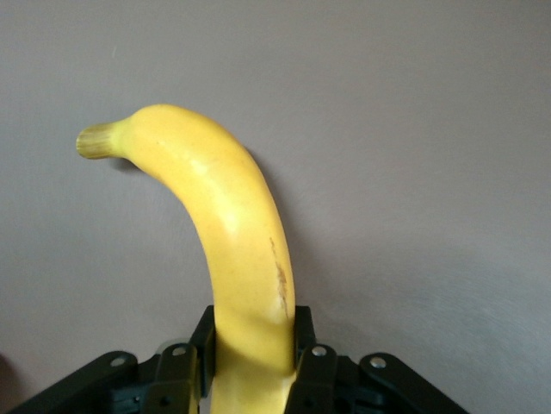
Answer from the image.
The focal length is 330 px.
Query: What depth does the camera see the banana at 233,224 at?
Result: 13.9 cm.
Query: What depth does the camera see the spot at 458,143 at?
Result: 18.0 cm.
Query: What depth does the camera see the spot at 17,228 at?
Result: 19.5 cm.
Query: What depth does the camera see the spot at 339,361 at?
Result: 12.1 cm.
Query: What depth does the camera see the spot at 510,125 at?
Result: 17.9 cm.
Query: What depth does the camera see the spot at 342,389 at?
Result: 10.6 cm.
